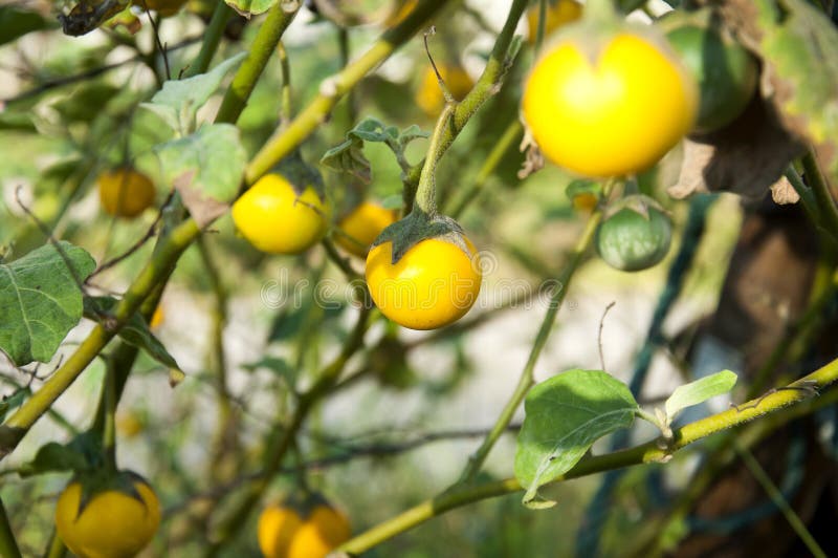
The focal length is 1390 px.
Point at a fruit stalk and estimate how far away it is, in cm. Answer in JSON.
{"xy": [431, 165], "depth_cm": 32.5}
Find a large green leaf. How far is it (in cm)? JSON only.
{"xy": [568, 424], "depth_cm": 32.8}
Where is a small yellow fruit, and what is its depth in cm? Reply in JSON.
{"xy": [424, 282], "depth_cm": 31.4}
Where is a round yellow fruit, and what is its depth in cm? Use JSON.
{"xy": [609, 105], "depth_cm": 23.2}
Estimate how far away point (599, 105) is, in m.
0.232
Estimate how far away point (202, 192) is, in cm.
27.5
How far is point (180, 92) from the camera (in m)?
0.306
